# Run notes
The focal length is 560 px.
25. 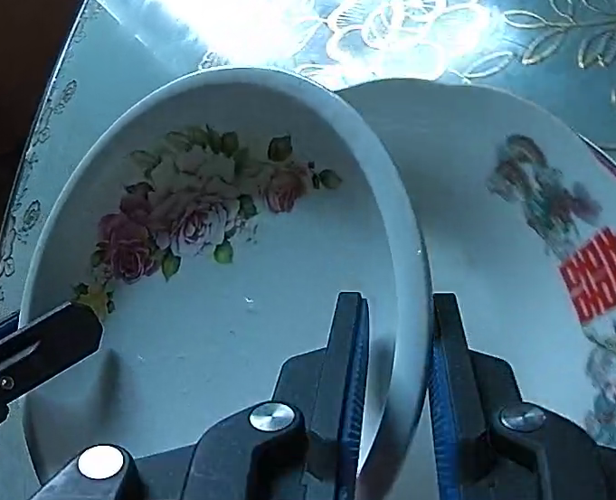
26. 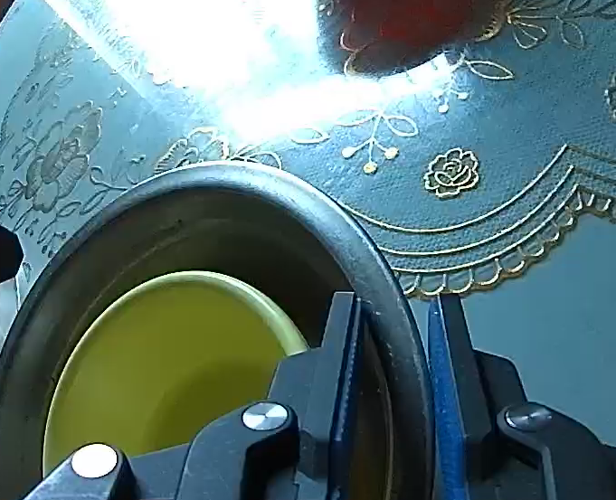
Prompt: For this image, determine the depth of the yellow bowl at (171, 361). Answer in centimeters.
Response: 18.8 centimetres

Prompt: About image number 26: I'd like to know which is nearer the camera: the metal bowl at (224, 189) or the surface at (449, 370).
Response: the surface at (449, 370)

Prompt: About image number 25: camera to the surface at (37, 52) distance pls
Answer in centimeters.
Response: 183.2 centimetres

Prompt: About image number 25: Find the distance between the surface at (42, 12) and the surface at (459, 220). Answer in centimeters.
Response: 196.5 centimetres

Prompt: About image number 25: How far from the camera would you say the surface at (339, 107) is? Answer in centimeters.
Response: 13.4 centimetres

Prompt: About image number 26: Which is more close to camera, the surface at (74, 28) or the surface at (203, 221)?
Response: the surface at (203, 221)

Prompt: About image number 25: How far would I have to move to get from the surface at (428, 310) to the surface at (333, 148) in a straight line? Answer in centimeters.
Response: 5.4 centimetres

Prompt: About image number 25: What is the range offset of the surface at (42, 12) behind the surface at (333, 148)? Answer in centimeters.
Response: 152.3 centimetres

